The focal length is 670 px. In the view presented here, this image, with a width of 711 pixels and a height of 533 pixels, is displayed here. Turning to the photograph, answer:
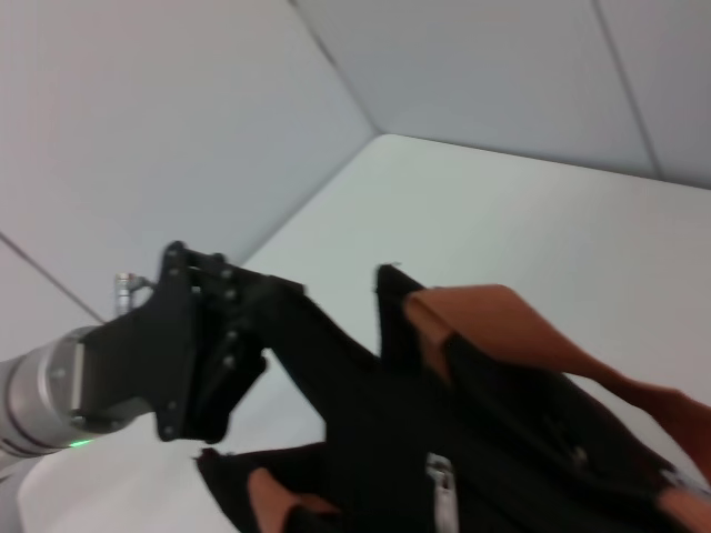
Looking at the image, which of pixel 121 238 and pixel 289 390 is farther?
pixel 121 238

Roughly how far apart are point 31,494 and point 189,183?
1.200 ft

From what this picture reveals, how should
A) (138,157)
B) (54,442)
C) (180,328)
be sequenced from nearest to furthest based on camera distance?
(180,328) < (54,442) < (138,157)

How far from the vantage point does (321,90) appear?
0.814 meters

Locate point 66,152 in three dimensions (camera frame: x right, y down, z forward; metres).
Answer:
(-0.292, -0.113, 0.667)

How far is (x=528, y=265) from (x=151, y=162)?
41.2cm

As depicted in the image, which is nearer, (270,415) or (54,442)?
(54,442)

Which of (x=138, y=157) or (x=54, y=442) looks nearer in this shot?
(x=54, y=442)

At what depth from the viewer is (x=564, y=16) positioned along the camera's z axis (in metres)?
0.464

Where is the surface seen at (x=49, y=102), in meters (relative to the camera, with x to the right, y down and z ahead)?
(-0.298, -0.157, 0.646)

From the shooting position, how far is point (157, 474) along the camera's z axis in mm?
622

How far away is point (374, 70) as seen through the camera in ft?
2.439

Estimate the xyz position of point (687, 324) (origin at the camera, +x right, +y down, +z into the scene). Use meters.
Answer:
(0.207, 0.036, 0.435)

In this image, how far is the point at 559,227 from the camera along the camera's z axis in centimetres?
56.3

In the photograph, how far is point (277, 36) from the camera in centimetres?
76.2

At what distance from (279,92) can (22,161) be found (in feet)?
0.930

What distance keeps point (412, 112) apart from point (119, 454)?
1.558 feet

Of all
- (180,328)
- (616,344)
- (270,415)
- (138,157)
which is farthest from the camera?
(138,157)

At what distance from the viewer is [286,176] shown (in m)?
0.818

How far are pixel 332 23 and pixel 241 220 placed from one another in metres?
0.245

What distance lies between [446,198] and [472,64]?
140mm

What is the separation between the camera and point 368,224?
73.0cm

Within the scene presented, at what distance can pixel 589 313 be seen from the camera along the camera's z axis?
48.3 cm
